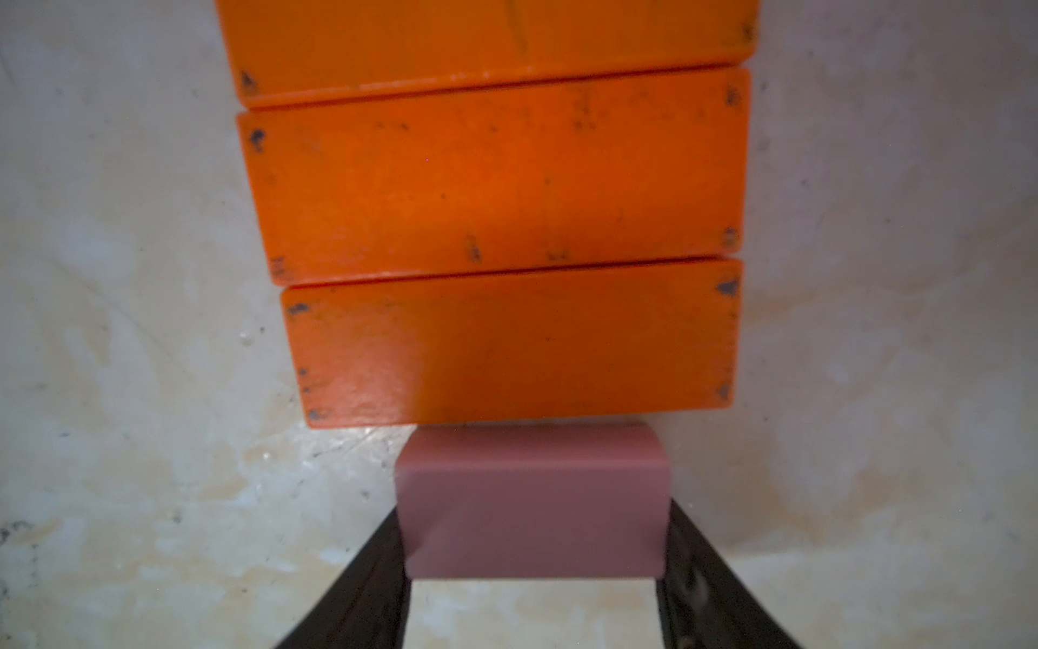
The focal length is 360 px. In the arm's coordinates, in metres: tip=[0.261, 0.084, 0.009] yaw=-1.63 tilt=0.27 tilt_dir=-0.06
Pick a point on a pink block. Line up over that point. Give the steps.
Pink block: pixel (517, 501)
Going straight down, the gripper lands at: (522, 528)
Offset right in the picture ~ -0.001 m
Offset up in the picture ~ 0.017 m
Picture right, in the arm's axes = (cos(yaw), sin(yaw)) = (cos(-1.63), sin(-1.63)) = (-0.059, -0.998)
Picture up, in the arm's axes = (-sin(yaw), cos(yaw)) = (0.998, -0.059)
Move = offset right * picture right + offset up * picture up = -0.001 * (-0.059, -0.998) + 0.017 * (0.998, -0.059) = (0.017, 0.000) m
Target = tip + move = (0.261, 0.084) + (0.017, 0.000) = (0.278, 0.084) m
Distance to move = sqrt(0.017**2 + 0.000**2) = 0.017 m
Lined up to begin with (within 0.02 m)? 0.017 < 0.02, so yes
